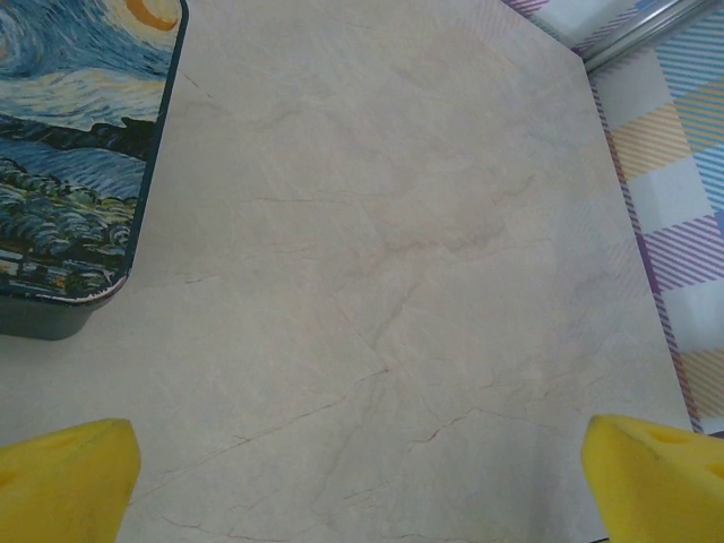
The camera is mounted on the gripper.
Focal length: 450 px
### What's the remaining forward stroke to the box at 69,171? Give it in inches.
2.3

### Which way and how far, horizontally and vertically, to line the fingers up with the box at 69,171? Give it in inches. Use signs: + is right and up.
(-3.2, 1.7)

